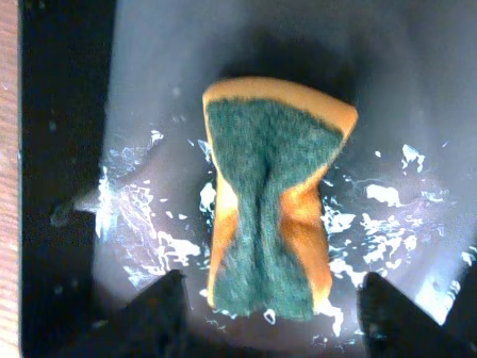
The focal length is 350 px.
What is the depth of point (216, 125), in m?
0.115
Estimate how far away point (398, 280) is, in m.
0.166
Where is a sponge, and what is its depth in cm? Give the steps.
Position in the image: (270, 214)
Endpoints: (265, 309), (281, 80)
Apparent size = √((281 - 265)² + (309 - 80)²) = 230 px
Real size ≈ 8.7 cm
Depth = focal length · real size / apparent size = 350 · 8.7 / 230 = 13.2 cm
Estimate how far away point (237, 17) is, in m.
0.131
